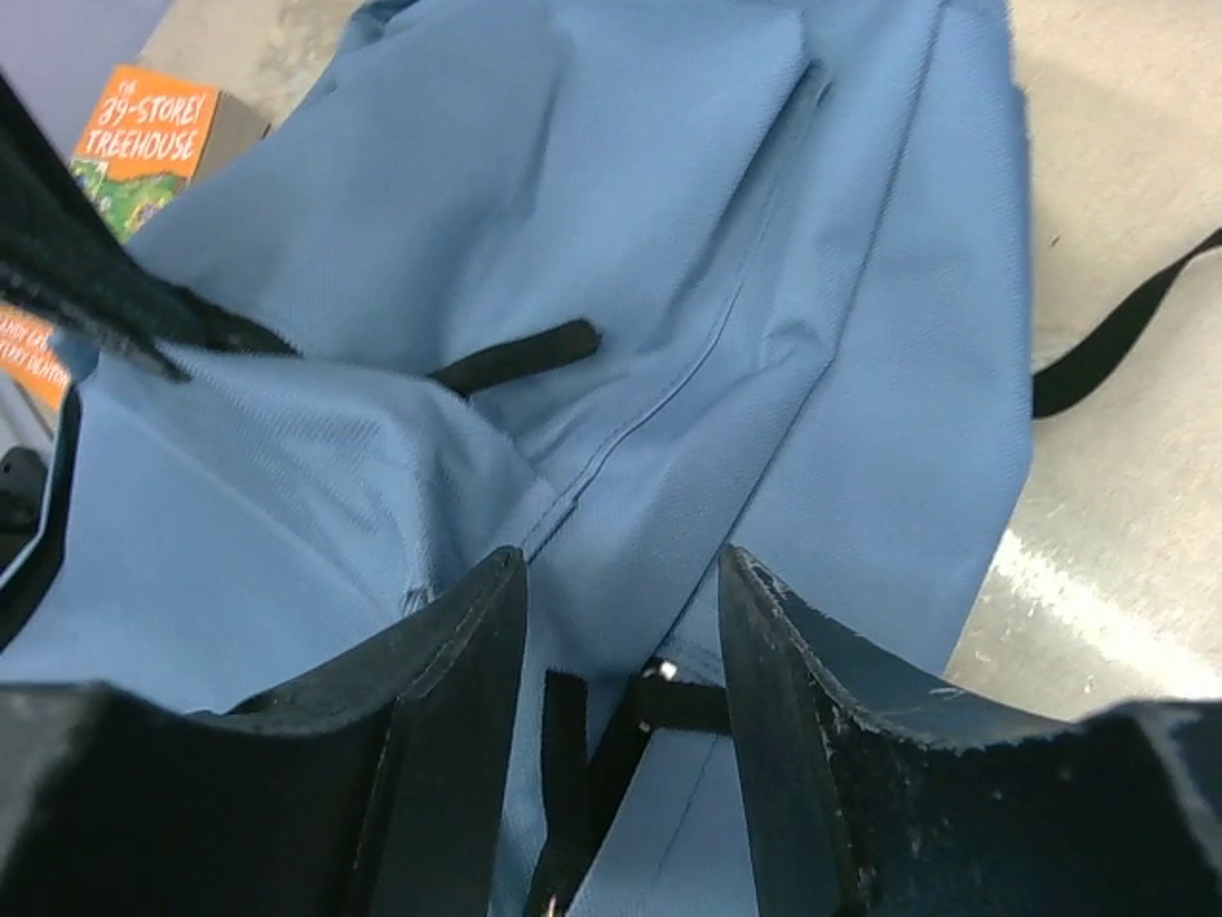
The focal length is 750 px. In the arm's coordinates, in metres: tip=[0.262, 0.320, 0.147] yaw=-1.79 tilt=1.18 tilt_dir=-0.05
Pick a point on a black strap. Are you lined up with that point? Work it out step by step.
Black strap: at (1062, 383)
Spot straight below the gripper: (669, 579)
Error right in the picture ≈ 0.102 m
Error up in the picture ≈ 0.070 m
Picture right, in the arm's axes = (cos(yaw), sin(yaw)) = (cos(-1.79), sin(-1.79)) = (-0.217, -0.976)
Picture up, in the arm's axes = (-sin(yaw), cos(yaw)) = (0.976, -0.217)
Move = error right · picture right + error up · picture up = 0.102 · (-0.217, -0.976) + 0.070 · (0.976, -0.217) = (0.046, -0.115) m
New position = tip + move = (0.262, 0.320) + (0.046, -0.115) = (0.308, 0.205) m
Length of the move = √(0.046² + (-0.115)²) = 0.124 m
Lined up (within 0.02 m)? 0.124 ≥ 0.02, so no
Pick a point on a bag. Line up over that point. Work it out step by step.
Bag: at (613, 291)
Spot straight below the gripper: (669, 579)
Error right in the picture ≈ -0.011 m
Error up in the picture ≈ 0.073 m
Picture right, in the arm's axes = (cos(yaw), sin(yaw)) = (cos(-1.79), sin(-1.79)) = (-0.217, -0.976)
Picture up, in the arm's axes = (-sin(yaw), cos(yaw)) = (0.976, -0.217)
Move = error right · picture right + error up · picture up = -0.011 · (-0.217, -0.976) + 0.073 · (0.976, -0.217) = (0.074, -0.005) m
New position = tip + move = (0.262, 0.320) + (0.074, -0.005) = (0.336, 0.315) m
Length of the move = √(0.074² + (-0.005)²) = 0.074 m
Lined up to begin with (within 0.02 m)? 0.074 ≥ 0.02, so no
